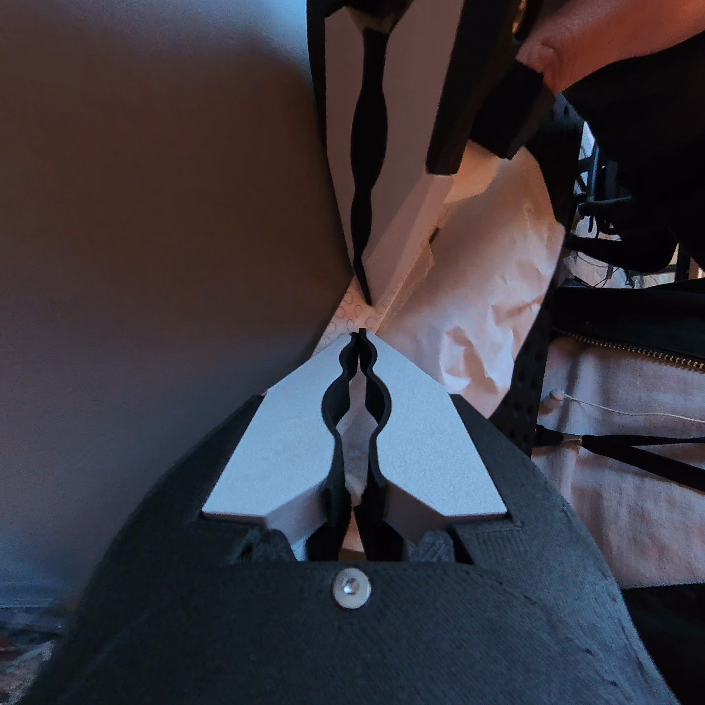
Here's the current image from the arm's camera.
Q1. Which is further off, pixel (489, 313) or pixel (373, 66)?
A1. Pixel (489, 313).

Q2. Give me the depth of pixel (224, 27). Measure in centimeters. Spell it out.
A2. Twelve centimetres.

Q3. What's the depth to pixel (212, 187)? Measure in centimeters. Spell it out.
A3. Eleven centimetres.

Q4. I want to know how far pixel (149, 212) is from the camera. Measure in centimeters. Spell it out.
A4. Ten centimetres.

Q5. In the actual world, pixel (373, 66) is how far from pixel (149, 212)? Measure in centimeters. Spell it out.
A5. Nine centimetres.

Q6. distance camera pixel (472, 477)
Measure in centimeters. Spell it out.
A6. Seven centimetres.

